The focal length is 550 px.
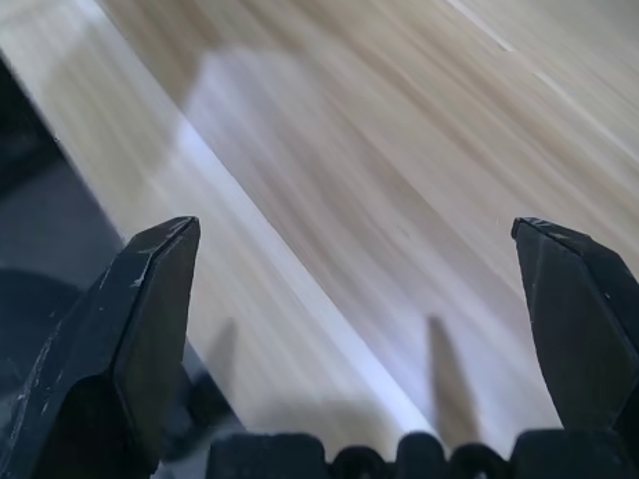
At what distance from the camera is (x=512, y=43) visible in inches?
9.57

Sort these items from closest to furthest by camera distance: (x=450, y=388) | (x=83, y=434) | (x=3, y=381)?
(x=83, y=434) < (x=450, y=388) < (x=3, y=381)

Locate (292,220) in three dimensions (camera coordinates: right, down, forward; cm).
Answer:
(-1.1, -0.8, 22.0)

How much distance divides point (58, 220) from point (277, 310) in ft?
2.580

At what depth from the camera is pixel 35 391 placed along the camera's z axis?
0.076 metres

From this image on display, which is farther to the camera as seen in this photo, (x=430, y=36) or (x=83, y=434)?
(x=430, y=36)

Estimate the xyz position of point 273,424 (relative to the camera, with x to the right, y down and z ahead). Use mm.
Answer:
(-16, 64, 194)

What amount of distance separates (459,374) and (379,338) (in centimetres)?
3.0

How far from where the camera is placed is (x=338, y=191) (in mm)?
224

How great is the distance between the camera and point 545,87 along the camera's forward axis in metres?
0.233

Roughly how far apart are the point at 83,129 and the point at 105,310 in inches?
7.10

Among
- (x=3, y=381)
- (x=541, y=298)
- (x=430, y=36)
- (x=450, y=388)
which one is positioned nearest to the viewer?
(x=541, y=298)

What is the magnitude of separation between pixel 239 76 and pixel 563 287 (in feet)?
0.608

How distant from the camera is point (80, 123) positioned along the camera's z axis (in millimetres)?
244

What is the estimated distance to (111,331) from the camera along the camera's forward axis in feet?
0.279

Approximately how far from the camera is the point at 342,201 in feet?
0.728

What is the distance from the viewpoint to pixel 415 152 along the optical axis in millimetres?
227

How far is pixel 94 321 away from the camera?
0.087 metres

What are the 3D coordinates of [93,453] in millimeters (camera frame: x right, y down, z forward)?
(-33, 31, 80)

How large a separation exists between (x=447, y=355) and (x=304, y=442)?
14.3 centimetres

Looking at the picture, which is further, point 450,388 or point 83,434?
point 450,388

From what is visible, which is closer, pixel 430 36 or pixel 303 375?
pixel 303 375
